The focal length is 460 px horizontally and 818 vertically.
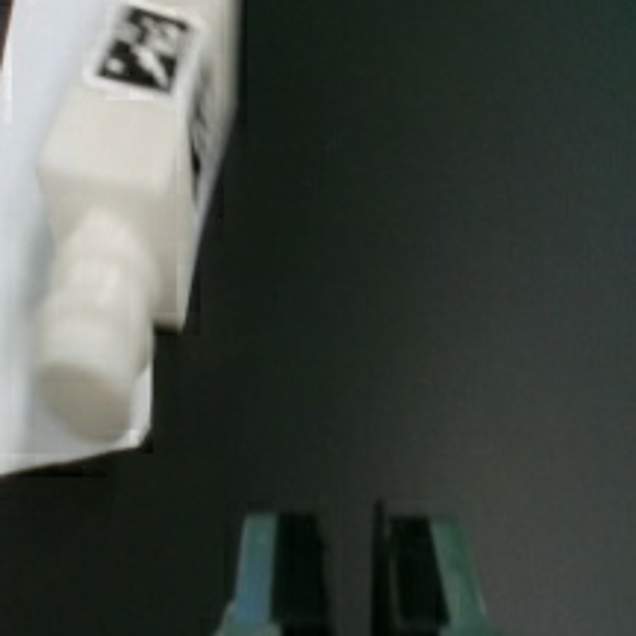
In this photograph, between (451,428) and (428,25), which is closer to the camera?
(451,428)

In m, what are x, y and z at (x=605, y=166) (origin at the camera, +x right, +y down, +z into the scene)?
(0.111, -0.033, 0.179)

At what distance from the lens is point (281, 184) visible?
0.157 m

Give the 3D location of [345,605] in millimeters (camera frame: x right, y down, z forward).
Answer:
(6, 37, 108)

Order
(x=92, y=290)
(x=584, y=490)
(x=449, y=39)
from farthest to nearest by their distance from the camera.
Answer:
(x=449, y=39), (x=584, y=490), (x=92, y=290)

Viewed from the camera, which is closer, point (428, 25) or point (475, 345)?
point (475, 345)

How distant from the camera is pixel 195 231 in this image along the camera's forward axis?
0.138m

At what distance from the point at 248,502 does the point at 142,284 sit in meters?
0.040

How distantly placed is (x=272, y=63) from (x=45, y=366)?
0.108 metres

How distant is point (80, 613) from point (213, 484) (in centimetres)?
3.2

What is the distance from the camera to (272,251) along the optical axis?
14.5 cm

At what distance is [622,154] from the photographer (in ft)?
0.598

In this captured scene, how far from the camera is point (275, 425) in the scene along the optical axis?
123 millimetres

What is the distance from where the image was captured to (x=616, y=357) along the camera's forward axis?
14.4 cm

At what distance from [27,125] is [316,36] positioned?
10.5cm

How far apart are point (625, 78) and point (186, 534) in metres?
0.210

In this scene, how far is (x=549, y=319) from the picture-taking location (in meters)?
0.147

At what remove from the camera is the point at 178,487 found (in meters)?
0.114

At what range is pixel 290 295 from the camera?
0.458ft

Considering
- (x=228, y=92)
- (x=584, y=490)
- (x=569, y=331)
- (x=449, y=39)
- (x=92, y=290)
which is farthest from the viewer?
(x=449, y=39)

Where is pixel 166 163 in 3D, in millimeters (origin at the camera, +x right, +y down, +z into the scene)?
(-37, -21, 113)

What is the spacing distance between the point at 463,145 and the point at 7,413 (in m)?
0.152

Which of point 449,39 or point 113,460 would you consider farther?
point 449,39
